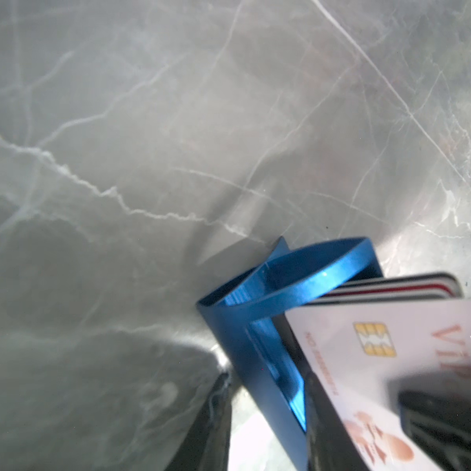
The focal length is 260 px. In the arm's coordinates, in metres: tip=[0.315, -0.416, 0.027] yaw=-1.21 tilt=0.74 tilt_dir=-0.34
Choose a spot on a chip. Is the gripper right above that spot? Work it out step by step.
Chip: pixel (373, 339)
Spot straight below the gripper: (274, 384)
Gap right in the picture ≈ 0.013 m
Gap up in the picture ≈ 0.021 m
Picture right, in the arm's axes = (cos(yaw), sin(yaw)) = (cos(-1.21), sin(-1.21)) = (0.353, -0.936)
Picture up, in the arm's axes = (-sin(yaw), cos(yaw)) = (0.936, 0.353)
Move = gap right × picture right + gap up × picture up = 0.013 × (0.353, -0.936) + 0.021 × (0.936, 0.353) = (0.024, -0.005) m
Goal = tip + move = (0.315, -0.416) + (0.024, -0.005) = (0.339, -0.421) m
Distance to move = √(0.024² + (-0.005)²) = 0.025 m
Lined up (within 0.02 m)? 0.025 ≥ 0.02, so no
